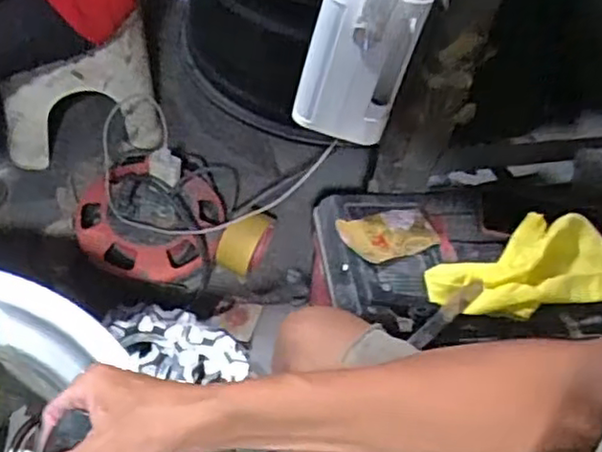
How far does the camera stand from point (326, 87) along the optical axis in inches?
25.88

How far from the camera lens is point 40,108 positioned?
93.1 cm

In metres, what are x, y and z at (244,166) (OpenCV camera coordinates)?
(-0.097, -0.096, 1.067)

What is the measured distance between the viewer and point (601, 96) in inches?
49.73

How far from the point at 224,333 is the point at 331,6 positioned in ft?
1.418

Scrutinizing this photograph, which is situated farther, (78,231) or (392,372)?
(78,231)

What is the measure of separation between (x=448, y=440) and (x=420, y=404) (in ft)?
0.088

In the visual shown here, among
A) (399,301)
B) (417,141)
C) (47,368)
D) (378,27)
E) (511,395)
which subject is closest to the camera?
(511,395)

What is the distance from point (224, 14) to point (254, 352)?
50.4 cm

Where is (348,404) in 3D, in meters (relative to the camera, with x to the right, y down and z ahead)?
(0.028, 0.113, 0.416)

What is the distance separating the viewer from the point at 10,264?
861mm

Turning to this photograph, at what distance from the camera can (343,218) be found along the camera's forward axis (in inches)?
30.93

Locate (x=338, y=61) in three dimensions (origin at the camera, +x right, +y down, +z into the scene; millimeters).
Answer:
(32, -156, 639)

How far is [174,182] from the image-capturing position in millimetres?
850

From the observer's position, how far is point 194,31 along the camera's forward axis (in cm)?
103.1

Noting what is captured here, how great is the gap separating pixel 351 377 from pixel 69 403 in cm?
19.8

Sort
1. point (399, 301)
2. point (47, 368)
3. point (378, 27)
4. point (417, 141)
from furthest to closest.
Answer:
1. point (417, 141)
2. point (399, 301)
3. point (378, 27)
4. point (47, 368)

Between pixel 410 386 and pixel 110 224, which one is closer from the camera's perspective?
pixel 410 386

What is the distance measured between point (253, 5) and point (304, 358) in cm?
54.7

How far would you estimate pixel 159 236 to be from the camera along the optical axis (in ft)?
2.814

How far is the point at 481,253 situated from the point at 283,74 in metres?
0.432

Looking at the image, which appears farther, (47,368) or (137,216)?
(137,216)

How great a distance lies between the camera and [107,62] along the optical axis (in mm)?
908
